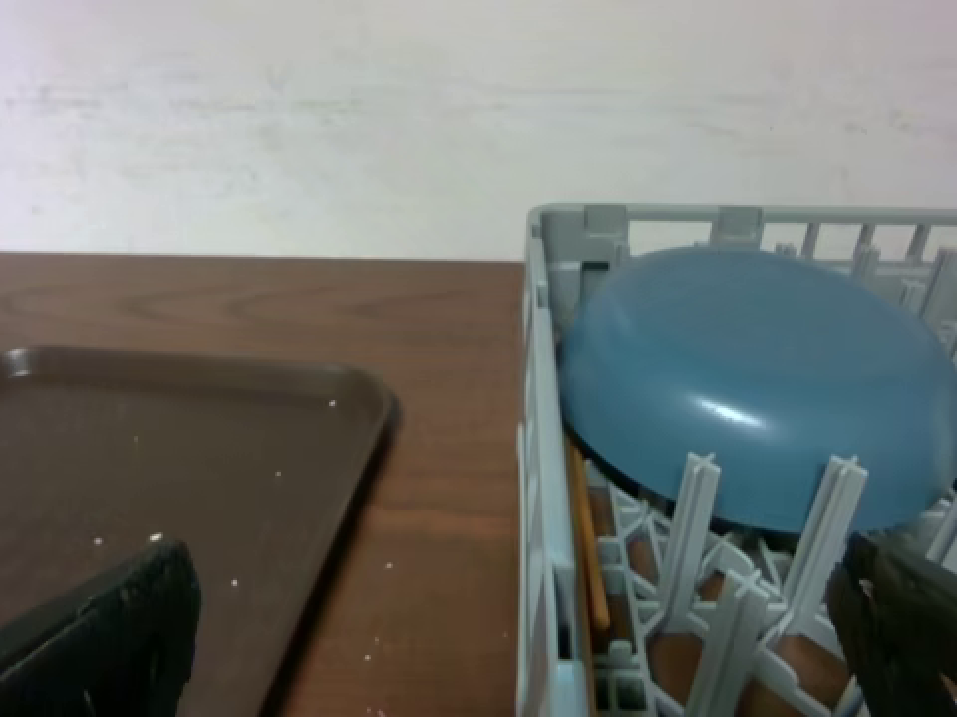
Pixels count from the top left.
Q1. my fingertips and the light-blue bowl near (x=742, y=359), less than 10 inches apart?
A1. yes

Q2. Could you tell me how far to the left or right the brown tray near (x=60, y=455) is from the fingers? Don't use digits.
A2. ten inches to the left

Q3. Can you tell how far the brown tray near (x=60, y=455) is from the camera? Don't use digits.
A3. fourteen inches

